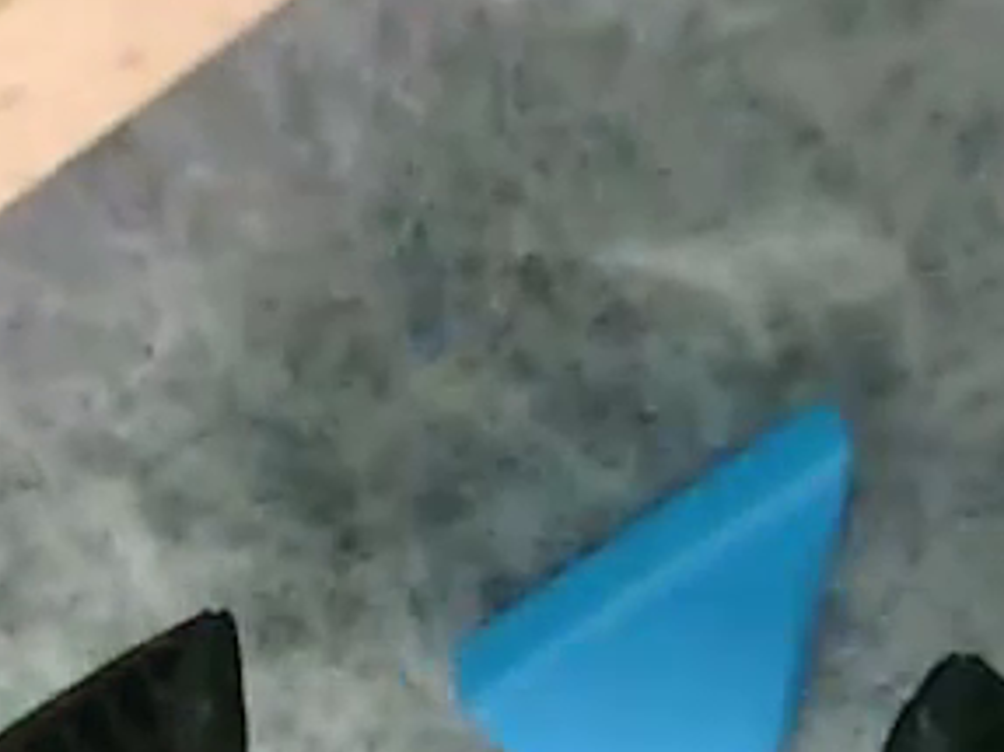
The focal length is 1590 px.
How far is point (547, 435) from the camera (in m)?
0.122
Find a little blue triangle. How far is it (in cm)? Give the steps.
Pixel: (669, 687)
Edges: (506, 609), (806, 679)
Size in the image = sqrt((806 - 506)^2 + (679 - 609)^2) = 308 px
Real size ≈ 2.3 cm
Depth = focal length * real size / size in the image = 1590 * 2.3 / 308 = 11.9 cm
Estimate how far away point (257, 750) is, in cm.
13.4
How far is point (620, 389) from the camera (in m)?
0.120
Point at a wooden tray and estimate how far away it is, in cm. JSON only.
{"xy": [96, 36], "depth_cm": 10.4}
